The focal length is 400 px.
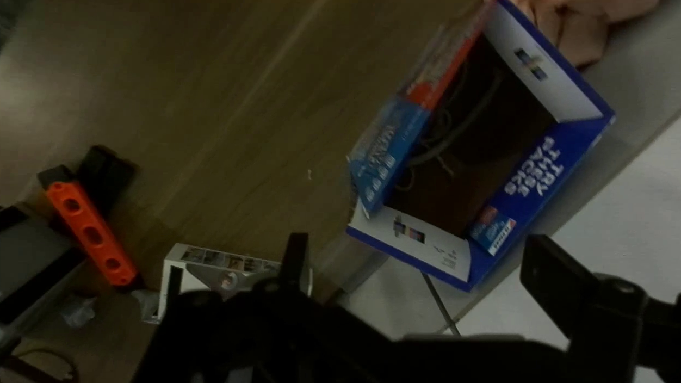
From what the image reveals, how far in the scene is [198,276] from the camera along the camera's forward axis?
61.8cm

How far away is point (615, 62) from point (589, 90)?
0.763ft

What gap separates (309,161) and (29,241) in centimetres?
42.5

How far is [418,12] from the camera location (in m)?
0.57

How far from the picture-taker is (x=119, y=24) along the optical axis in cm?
55.4

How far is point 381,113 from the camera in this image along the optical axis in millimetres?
590

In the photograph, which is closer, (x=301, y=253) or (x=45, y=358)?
(x=301, y=253)

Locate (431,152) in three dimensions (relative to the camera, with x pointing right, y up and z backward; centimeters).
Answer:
(14.4, 6.2, -63.2)

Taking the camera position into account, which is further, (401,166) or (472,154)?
(472,154)

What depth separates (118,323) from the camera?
70.5 centimetres

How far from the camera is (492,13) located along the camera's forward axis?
0.39 m

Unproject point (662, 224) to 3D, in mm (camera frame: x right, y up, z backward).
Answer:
(281, -29, -347)

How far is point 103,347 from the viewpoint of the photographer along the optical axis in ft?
2.36

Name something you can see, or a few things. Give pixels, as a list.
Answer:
- ropes (462, 130)

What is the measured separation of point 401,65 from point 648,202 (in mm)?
358

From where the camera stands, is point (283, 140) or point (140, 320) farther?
point (140, 320)

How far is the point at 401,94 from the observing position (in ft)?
1.71

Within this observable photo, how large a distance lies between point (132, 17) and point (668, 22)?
2.338ft
